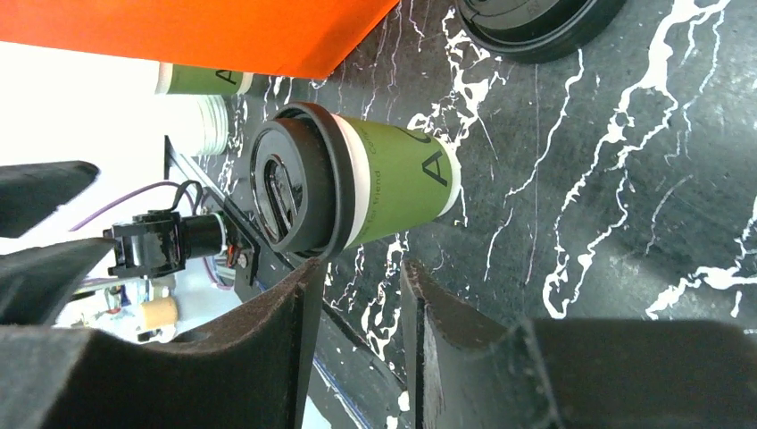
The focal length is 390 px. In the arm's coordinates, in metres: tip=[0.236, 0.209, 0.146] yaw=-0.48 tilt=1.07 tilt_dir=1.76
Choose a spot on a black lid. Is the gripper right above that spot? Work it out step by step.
Black lid: at (532, 30)
Where the gripper would land: (524, 230)
Error right in the image ≈ 0.018 m
Error up in the image ≈ 0.103 m
Image right, in the arm's axes = (cos(yaw), sin(yaw)) = (cos(-0.48), sin(-0.48)) = (0.887, -0.462)
Image up, in the arm's axes = (-sin(yaw), cos(yaw)) = (0.462, 0.887)
Move = error right * image right + error up * image up = 0.018 * (0.887, -0.462) + 0.103 * (0.462, 0.887) = (0.064, 0.083) m
New position = tip + move = (0.236, 0.209) + (0.064, 0.083) = (0.300, 0.292) m
Length of the move = sqrt(0.064^2 + 0.083^2) = 0.105 m
Lined up (within 0.02 m)? 0.105 >= 0.02, so no
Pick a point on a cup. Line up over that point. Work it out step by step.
Cup: at (355, 179)
Where the gripper would land: (524, 230)
Error right in the image ≈ -0.035 m
Error up in the image ≈ 0.032 m
Image right, in the arm's axes = (cos(yaw), sin(yaw)) = (cos(-0.48), sin(-0.48)) = (0.887, -0.462)
Image up, in the arm's axes = (-sin(yaw), cos(yaw)) = (0.462, 0.887)
Move = error right * image right + error up * image up = -0.035 * (0.887, -0.462) + 0.032 * (0.462, 0.887) = (-0.016, 0.045) m
New position = tip + move = (0.236, 0.209) + (-0.016, 0.045) = (0.220, 0.254) m
Length of the move = sqrt((-0.016)^2 + 0.045^2) = 0.048 m
Already lined up (within 0.02 m)? 0.048 >= 0.02, so no
